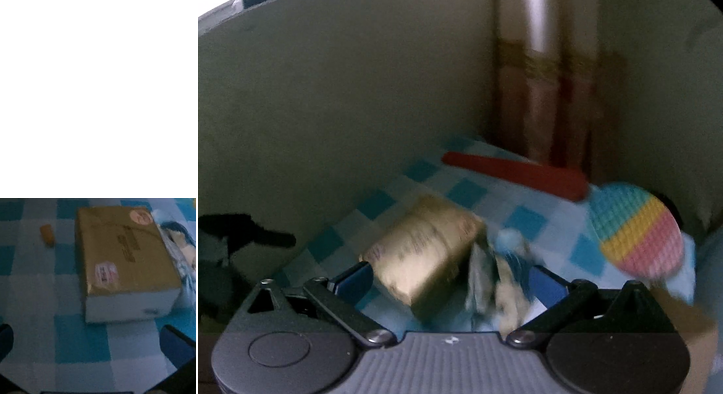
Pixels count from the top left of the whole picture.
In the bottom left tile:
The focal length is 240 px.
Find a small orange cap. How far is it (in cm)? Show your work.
Location: (46, 235)
Edges: (44, 225), (51, 247)
Size in pixels = √((51 − 44)² + (247 − 225)²) = 23 px
Actual size ≈ 3.2 cm
Distance from the camera = focal length × actual size / size in pixels = 240 × 3.2 / 23 = 33.4 cm
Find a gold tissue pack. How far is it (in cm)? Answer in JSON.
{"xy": [123, 260], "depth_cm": 22.7}
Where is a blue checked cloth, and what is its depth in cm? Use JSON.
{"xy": [32, 311], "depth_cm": 25.2}
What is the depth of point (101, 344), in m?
0.23
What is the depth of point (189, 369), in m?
0.07
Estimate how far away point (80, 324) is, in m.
0.25
